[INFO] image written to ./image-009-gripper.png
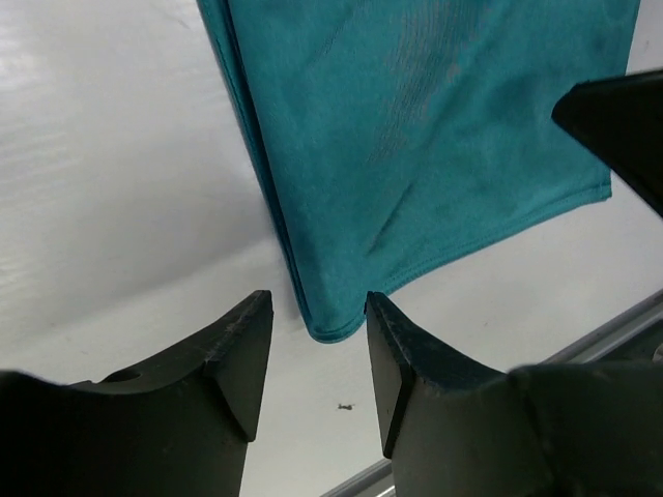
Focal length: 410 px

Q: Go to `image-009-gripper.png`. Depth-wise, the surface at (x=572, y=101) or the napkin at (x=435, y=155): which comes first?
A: The surface at (x=572, y=101)
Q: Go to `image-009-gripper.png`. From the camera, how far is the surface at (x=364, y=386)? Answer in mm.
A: Roughly 252 mm
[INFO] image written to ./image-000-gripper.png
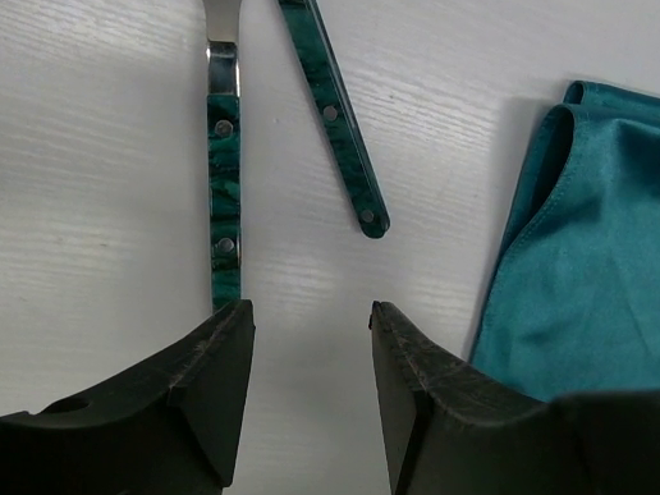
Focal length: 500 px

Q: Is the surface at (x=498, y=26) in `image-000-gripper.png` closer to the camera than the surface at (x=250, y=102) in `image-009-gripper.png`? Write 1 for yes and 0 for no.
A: 0
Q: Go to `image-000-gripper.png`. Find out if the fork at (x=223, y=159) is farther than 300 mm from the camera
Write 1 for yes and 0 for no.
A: 0
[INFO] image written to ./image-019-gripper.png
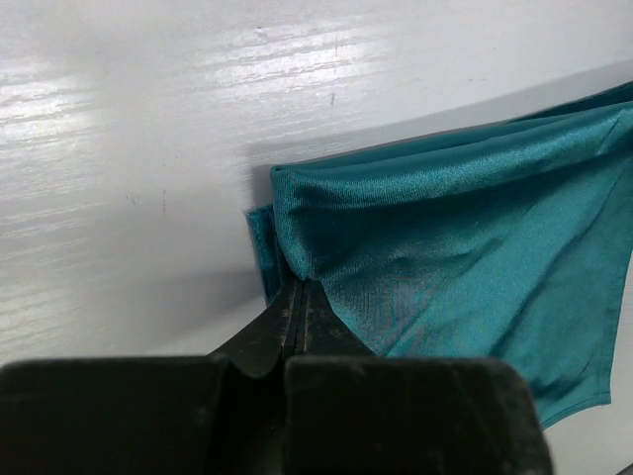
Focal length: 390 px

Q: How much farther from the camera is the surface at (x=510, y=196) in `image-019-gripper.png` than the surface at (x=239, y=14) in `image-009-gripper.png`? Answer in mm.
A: 51 mm
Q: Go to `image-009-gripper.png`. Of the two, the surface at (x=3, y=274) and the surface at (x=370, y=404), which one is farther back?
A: The surface at (x=370, y=404)
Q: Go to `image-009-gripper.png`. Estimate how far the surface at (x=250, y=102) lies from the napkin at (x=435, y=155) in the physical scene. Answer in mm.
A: Roughly 97 mm
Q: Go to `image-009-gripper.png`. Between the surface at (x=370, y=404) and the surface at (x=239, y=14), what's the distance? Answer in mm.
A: Roughly 225 mm
